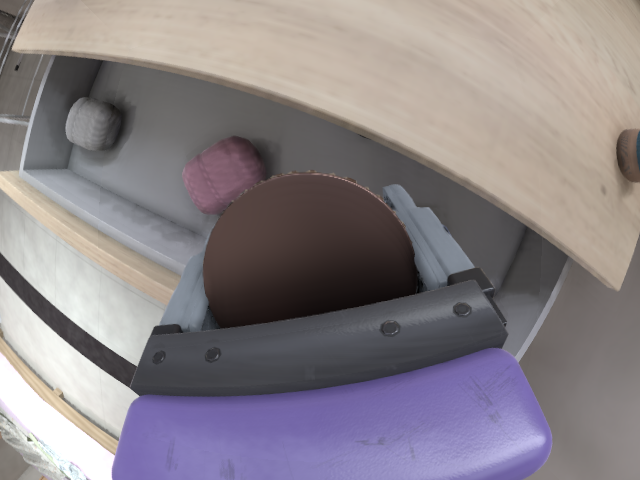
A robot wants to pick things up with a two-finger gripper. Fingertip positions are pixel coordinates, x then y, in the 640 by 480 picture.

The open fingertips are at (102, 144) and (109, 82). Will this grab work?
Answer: No

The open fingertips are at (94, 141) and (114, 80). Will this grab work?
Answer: No

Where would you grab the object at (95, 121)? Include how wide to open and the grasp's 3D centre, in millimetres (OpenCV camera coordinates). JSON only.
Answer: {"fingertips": [[83, 150], [109, 96]], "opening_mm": 87, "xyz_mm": [-311, -161, 281]}

